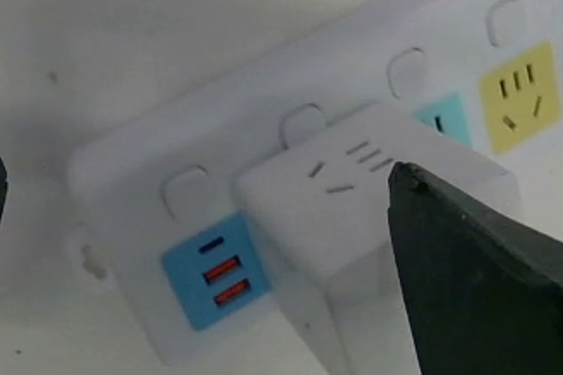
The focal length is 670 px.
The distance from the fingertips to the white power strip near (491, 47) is 137 mm.
